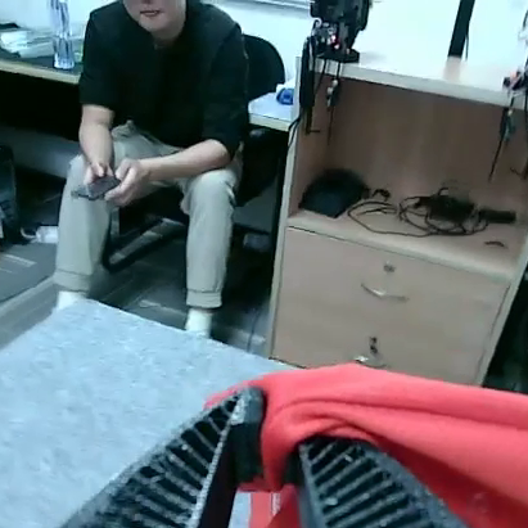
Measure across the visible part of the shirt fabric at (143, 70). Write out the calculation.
True size ≈ 40.2 cm
Edge pixels: (84, 64), (246, 81)
Size in pixels = sqrt((246 - 84)^2 + (81 - 64)^2) = 163 px
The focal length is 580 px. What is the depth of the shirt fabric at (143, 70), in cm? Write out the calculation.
Distance = focal length * true size / size in pixels = 580 * 40.2 / 163 = 143.0 cm
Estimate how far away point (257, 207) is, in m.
1.965
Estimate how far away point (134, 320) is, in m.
0.762
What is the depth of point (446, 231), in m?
1.374
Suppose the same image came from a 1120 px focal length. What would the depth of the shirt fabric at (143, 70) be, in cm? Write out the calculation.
Distance = focal length * true size / size in pixels = 1120 * 40.2 / 163 = 276.2 cm
